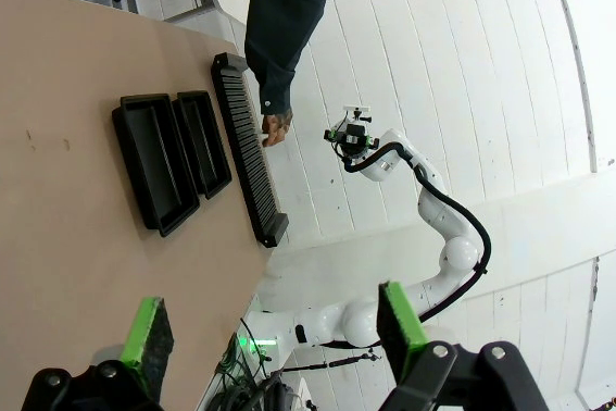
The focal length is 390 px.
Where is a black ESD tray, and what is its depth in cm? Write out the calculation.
Position in the image: (145, 121)
Edge pixels: (137, 96), (175, 228)
Size in pixels = sqrt((175 - 137)^2 + (228 - 96)^2) = 137 px
Actual size: about 18.9 cm
Distance = focal length * actual size / size in pixels = 390 * 18.9 / 137 = 53.8 cm
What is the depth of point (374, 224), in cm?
209.5
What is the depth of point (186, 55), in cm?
74.1
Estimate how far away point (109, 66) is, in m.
0.483
